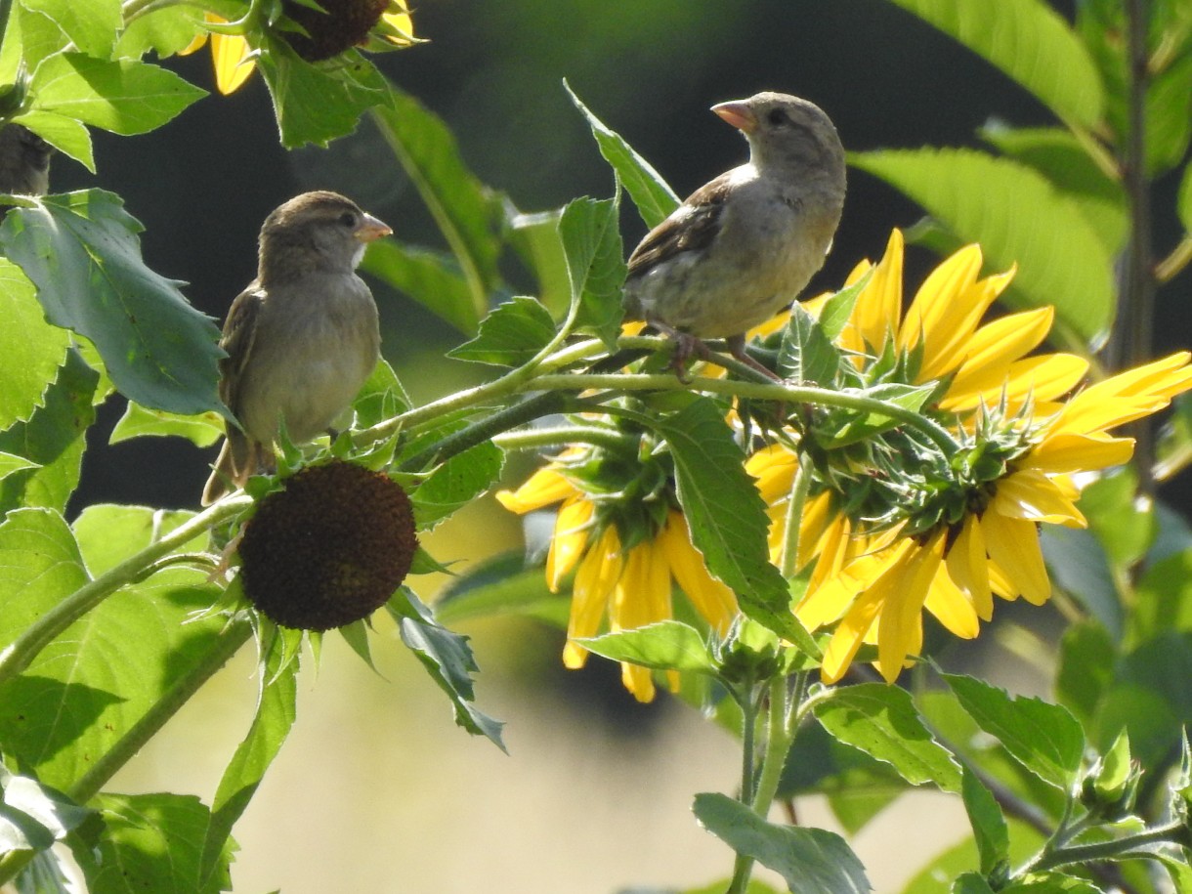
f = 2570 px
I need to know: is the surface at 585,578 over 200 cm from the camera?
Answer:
nope
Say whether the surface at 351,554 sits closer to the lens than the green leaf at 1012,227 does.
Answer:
yep
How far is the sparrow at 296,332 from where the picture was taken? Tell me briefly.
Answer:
It's about 126.1 cm away.
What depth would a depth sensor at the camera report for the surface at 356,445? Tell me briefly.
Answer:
78.8 cm or so.
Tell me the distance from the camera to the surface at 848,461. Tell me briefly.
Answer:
Roughly 83.1 cm from the viewpoint.
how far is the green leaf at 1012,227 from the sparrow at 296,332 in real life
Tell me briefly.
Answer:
roughly 36.7 cm
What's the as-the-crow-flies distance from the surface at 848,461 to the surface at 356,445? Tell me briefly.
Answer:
I'd say 16.1 cm.
